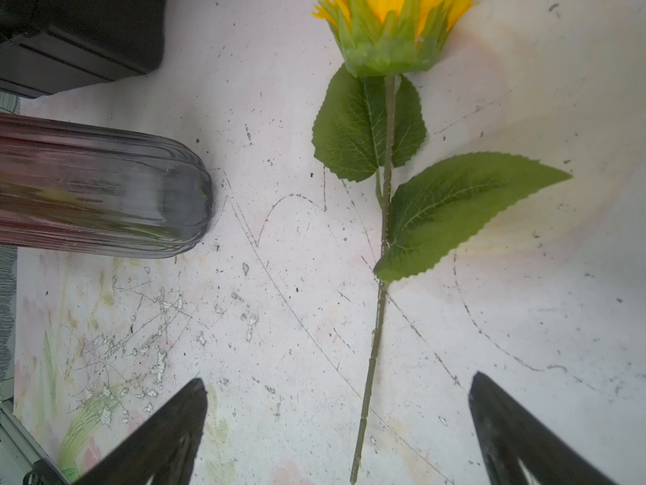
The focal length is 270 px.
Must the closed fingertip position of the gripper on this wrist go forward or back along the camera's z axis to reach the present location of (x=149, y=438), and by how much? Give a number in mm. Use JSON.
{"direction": "back", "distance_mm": 24}

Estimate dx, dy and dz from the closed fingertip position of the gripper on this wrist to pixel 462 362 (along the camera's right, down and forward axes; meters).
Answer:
(0.077, 0.016, 0.060)

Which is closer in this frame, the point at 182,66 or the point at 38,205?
the point at 38,205

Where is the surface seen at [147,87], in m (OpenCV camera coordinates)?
(-0.199, -0.165, 0.315)

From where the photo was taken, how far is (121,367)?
0.350 meters

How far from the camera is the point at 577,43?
0.126 meters

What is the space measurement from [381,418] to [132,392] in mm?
314

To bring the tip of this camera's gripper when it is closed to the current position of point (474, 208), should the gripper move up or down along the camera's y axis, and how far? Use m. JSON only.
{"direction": "up", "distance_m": 0.062}

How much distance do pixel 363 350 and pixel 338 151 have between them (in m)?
0.125

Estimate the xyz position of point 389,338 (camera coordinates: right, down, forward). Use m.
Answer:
(0.045, 0.059, 0.179)

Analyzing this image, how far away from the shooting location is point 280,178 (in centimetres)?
22.3

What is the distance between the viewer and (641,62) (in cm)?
11.5

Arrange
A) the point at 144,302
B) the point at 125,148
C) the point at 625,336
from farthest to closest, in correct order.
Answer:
1. the point at 144,302
2. the point at 125,148
3. the point at 625,336

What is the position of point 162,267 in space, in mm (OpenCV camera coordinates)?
(-174, 25, 305)

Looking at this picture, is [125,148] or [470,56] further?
[125,148]

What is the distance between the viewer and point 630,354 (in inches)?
4.73

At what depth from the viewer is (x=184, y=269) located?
11.27 inches

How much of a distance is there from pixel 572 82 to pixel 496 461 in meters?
0.160

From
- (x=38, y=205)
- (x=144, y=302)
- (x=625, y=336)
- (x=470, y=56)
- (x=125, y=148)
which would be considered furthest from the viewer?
(x=144, y=302)

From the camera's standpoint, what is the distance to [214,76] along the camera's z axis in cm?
26.0

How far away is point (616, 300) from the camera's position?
12.1cm

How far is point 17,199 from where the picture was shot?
0.165 m

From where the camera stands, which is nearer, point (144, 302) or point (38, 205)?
point (38, 205)

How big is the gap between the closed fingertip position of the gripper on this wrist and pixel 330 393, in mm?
119

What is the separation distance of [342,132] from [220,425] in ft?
0.871

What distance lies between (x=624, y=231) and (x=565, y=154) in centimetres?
4.2

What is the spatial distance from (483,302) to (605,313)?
0.051 metres
